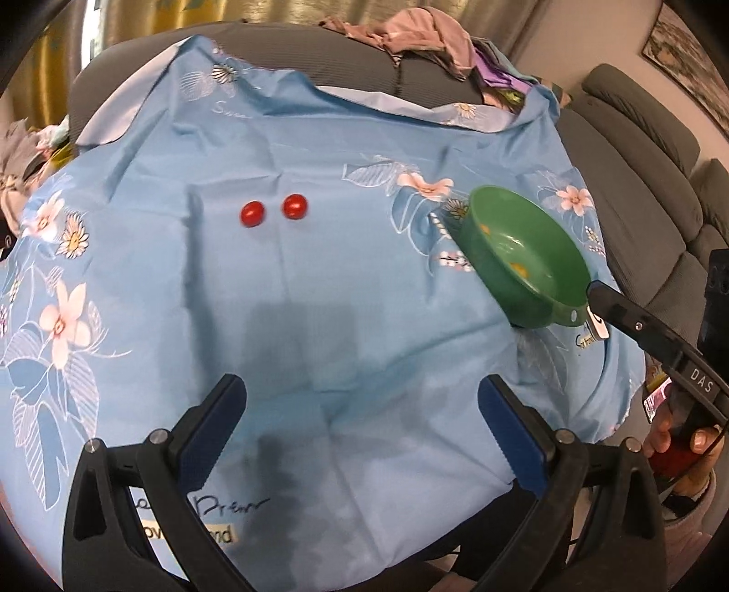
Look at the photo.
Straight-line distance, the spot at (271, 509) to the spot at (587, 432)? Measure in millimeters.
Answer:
~372 millimeters
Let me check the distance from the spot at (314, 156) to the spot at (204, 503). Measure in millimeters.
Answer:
~424 millimeters
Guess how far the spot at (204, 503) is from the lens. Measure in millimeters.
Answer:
~127 millimeters
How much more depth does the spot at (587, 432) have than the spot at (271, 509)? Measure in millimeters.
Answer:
~118 millimeters
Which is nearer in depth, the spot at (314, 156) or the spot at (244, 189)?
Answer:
the spot at (244, 189)
